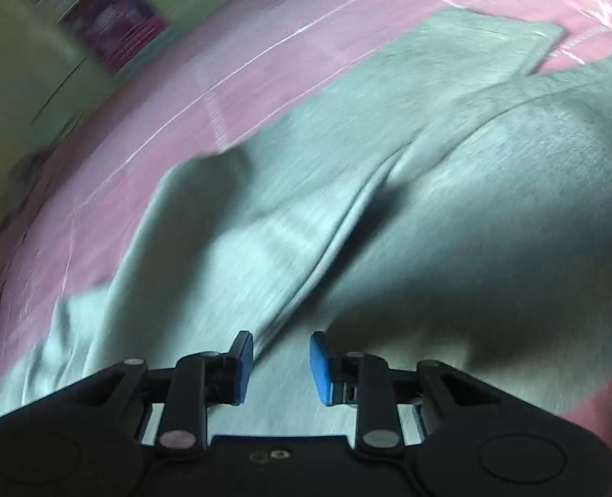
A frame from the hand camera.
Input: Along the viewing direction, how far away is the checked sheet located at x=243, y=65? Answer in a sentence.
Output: The checked sheet located at x=243, y=65 sits 49.0 cm from the camera.
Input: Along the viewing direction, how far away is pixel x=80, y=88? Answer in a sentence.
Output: Pixel x=80, y=88 sits 142.6 cm from the camera.
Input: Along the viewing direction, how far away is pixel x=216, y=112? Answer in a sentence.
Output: Pixel x=216, y=112 sits 44.2 cm from the camera.
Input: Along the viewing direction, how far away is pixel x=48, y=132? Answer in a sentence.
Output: Pixel x=48, y=132 sits 150.2 cm from the camera.
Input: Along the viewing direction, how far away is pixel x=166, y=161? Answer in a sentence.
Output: Pixel x=166, y=161 sits 44.2 cm from the camera.
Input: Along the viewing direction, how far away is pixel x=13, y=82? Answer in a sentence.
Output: Pixel x=13, y=82 sits 120.7 cm from the camera.
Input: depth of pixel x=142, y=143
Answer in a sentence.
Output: The camera depth at pixel x=142, y=143 is 55.2 cm.
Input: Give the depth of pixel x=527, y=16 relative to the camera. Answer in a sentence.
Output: The distance from the camera to pixel x=527, y=16 is 24.6 cm.
